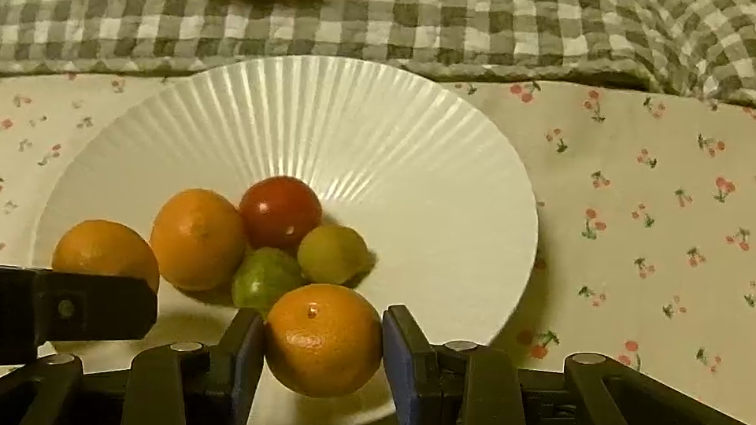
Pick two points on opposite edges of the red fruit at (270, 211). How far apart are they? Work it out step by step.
Physical span ≈ 3.5 cm
Endpoints: (239, 206), (321, 220)
Span in pixels = √((321 − 239)² + (220 − 206)²) = 83 px
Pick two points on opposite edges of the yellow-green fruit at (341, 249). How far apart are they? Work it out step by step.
Physical span ≈ 2.7 cm
Endpoints: (304, 271), (362, 238)
Span in pixels = √((362 − 304)² + (271 − 238)²) = 67 px
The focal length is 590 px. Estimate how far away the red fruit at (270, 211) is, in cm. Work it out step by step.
Depth = focal length × physical span / span in pixels = 590 × 3.5 / 83 = 24.9 cm
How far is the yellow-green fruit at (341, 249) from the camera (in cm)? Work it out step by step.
Depth = focal length × physical span / span in pixels = 590 × 2.7 / 67 = 23.8 cm
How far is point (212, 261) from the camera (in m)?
0.225
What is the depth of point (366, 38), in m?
0.352
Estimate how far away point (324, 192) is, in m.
0.286
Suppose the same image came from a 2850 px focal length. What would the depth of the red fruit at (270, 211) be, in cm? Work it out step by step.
Depth = focal length × physical span / span in pixels = 2850 × 3.5 / 83 = 120.2 cm
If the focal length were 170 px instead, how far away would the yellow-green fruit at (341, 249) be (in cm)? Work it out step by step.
Depth = focal length × physical span / span in pixels = 170 × 2.7 / 67 = 6.9 cm
